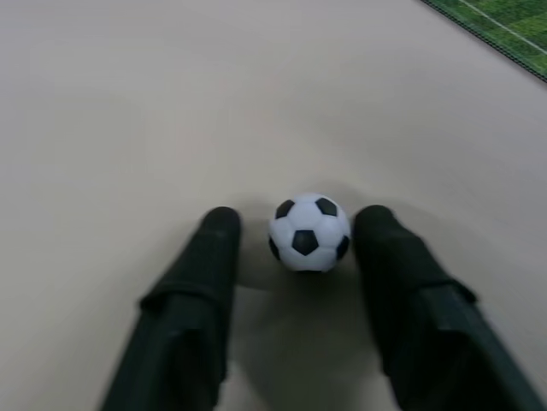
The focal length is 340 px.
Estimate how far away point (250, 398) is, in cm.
7.9
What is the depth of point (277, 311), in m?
0.090
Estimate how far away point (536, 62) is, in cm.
16.2
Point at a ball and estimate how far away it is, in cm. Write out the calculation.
Position in the image: (309, 234)
Opposite edges: (270, 231), (350, 234)
Apparent size = √((350 - 270)² + (234 - 231)²) = 80 px
True size ≈ 2.3 cm
Depth = focal length · true size / apparent size = 340 · 2.3 / 80 = 9.8 cm
